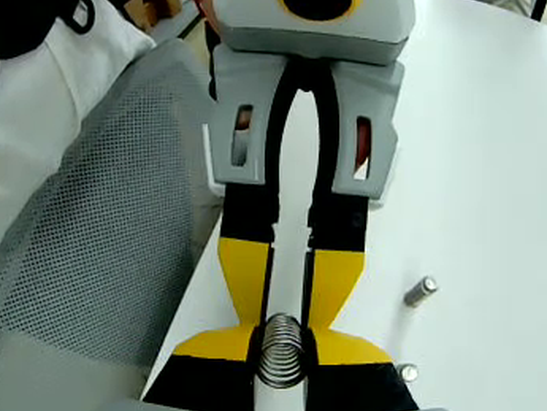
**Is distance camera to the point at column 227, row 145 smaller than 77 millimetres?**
No.

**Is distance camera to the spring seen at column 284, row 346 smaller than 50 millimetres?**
No.

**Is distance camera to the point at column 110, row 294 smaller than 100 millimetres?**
No.

